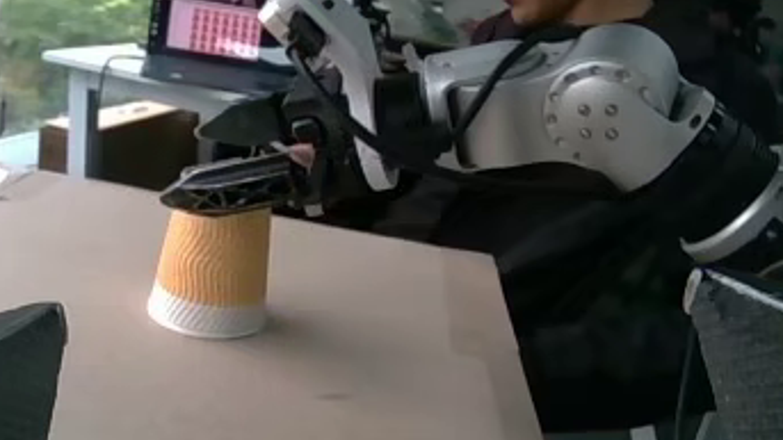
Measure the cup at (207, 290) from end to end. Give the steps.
True size: about 6.3 cm
Endpoints: (205, 335), (211, 217)
Size in pixels = sqrt((211 - 205)^2 + (335 - 217)^2) = 118 px
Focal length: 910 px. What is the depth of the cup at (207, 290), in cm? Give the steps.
Depth = focal length * true size / size in pixels = 910 * 6.3 / 118 = 48.6 cm
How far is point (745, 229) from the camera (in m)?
0.426
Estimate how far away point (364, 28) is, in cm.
44.6
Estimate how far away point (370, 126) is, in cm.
45.0
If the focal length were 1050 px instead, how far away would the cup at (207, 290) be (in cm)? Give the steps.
Depth = focal length * true size / size in pixels = 1050 * 6.3 / 118 = 56.1 cm
